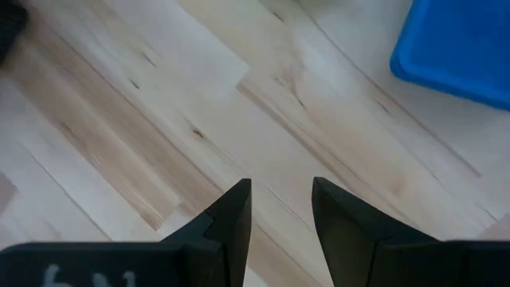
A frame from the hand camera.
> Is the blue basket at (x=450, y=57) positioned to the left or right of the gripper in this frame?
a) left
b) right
b) right
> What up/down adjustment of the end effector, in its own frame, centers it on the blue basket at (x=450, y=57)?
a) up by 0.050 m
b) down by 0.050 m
a) up by 0.050 m
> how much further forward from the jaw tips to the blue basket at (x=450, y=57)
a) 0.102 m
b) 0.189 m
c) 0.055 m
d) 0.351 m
a) 0.102 m
